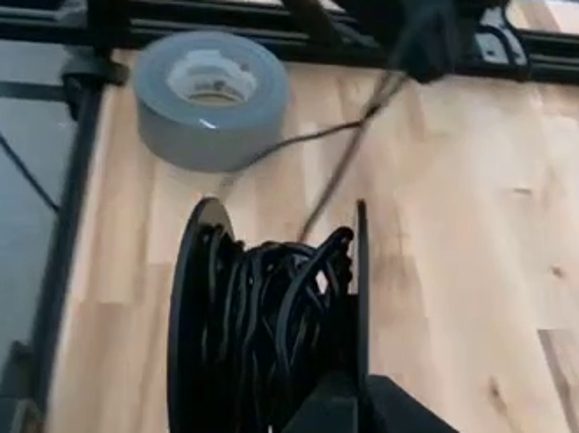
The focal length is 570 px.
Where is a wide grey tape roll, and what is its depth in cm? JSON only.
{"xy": [207, 76], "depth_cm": 51.3}
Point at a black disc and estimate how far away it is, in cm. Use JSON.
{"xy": [195, 419], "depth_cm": 11.6}
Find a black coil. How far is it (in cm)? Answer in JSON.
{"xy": [274, 340], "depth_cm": 11.9}
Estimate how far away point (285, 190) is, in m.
0.503
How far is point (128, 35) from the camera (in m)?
0.566
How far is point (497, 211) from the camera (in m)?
0.525
